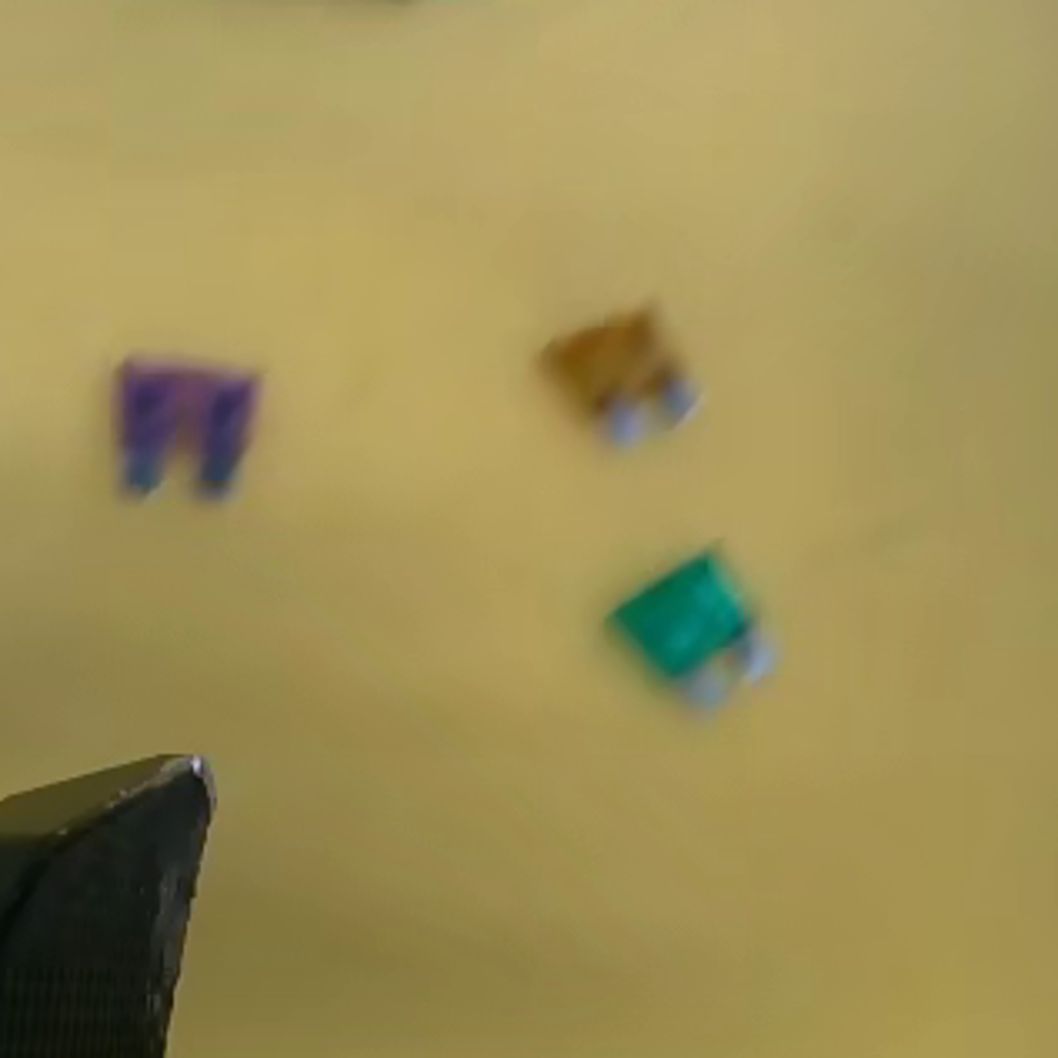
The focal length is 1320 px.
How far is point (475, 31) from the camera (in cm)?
21.4
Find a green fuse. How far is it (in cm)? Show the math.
Location: (695, 625)
Opposite edges: (661, 582), (731, 688)
Span in the image = √((731 - 661)² + (688 - 582)²) = 127 px
Real span ≈ 1.7 cm
Distance = focal length × real span / span in the image = 1320 × 1.7 / 127 = 17.7 cm
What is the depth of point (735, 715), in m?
0.172
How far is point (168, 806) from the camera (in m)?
0.093
